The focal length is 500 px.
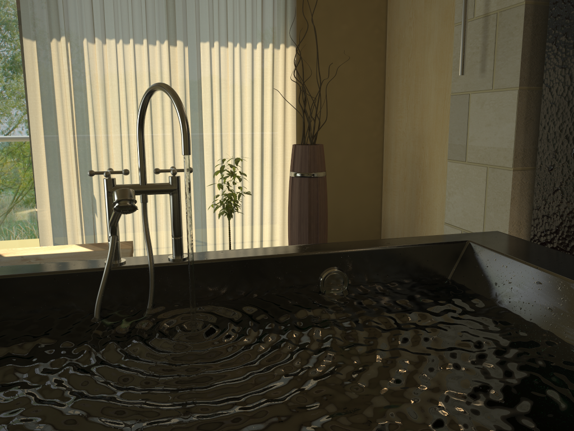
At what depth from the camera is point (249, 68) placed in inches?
135

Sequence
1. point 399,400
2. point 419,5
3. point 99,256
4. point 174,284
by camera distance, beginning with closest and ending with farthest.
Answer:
point 399,400
point 174,284
point 99,256
point 419,5

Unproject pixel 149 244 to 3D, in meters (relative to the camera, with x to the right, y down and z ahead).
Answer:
(-0.36, 0.10, 1.30)

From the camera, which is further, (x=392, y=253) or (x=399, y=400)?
(x=392, y=253)

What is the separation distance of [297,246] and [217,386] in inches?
24.3

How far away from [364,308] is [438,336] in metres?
0.22

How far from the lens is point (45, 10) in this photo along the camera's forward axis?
3.05 m

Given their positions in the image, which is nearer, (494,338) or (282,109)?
(494,338)

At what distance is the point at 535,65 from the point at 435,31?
125 centimetres

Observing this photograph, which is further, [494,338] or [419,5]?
[419,5]

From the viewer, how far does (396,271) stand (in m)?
1.49

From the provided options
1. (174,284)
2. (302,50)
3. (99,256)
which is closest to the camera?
(174,284)

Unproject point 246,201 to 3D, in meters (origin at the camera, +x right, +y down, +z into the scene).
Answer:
(-0.29, -0.04, 3.56)

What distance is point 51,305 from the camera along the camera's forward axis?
1.25m

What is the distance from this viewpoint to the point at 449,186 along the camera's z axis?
7.81 feet

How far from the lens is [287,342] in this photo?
110cm

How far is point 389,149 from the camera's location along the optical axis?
371 cm

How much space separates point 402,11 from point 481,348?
2890 mm

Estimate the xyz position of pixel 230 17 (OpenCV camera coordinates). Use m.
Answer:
(-0.38, -1.28, 3.34)

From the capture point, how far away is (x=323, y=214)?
2931 millimetres

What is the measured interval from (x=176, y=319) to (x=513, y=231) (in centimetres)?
142

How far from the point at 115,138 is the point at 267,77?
1103 millimetres

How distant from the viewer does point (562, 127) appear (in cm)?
172
